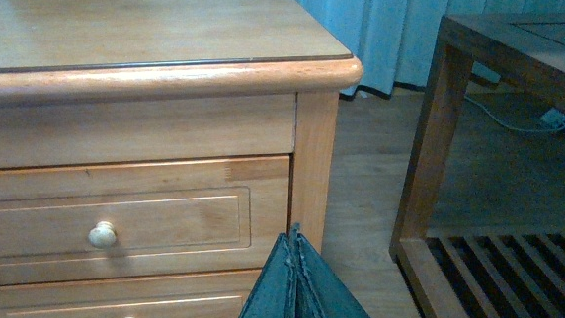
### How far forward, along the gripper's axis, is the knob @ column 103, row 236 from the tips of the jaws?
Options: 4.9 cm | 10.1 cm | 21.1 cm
21.1 cm

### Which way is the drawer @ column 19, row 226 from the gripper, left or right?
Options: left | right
left

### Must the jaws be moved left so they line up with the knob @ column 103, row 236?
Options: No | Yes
Yes

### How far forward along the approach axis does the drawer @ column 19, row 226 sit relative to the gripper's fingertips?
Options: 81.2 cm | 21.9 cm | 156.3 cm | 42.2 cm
21.9 cm

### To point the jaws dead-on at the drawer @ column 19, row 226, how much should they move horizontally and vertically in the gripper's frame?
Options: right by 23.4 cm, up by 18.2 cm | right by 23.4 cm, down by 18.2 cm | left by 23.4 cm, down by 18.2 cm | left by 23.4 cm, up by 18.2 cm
left by 23.4 cm, down by 18.2 cm

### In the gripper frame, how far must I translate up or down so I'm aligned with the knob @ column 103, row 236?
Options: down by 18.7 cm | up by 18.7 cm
down by 18.7 cm

